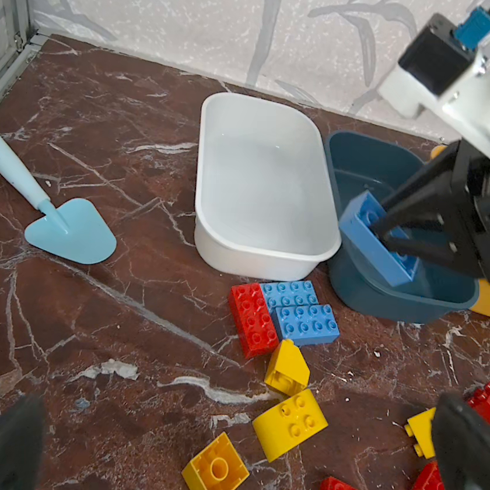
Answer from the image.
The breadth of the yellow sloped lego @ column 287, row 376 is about 4 centimeters.
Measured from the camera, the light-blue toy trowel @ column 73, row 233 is 41 centimeters away.
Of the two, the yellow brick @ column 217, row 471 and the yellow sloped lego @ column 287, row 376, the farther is the yellow sloped lego.
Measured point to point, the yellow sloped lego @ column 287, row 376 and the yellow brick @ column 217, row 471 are 9 centimeters apart.
